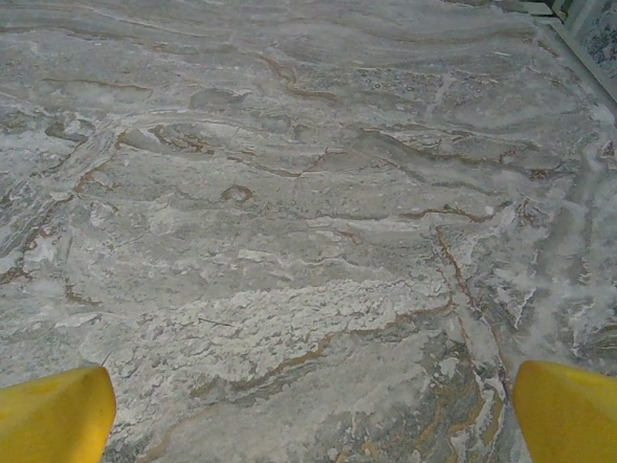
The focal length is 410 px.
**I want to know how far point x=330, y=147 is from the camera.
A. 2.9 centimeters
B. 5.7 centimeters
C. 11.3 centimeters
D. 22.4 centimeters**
D. 22.4 centimeters

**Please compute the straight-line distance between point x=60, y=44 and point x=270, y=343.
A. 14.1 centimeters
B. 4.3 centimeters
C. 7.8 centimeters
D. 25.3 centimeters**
D. 25.3 centimeters

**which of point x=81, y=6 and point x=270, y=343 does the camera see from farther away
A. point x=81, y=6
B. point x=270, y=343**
A. point x=81, y=6

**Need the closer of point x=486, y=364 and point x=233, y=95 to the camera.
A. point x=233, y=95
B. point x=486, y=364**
B. point x=486, y=364

